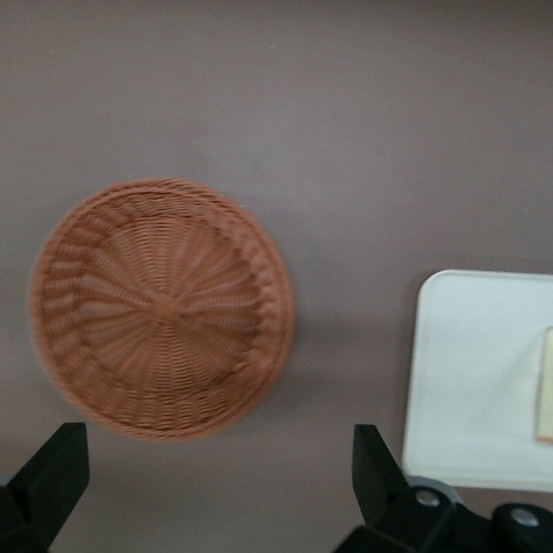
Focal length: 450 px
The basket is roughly 29.1 cm across.
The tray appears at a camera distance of 54.3 cm.
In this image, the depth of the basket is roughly 53.3 cm.
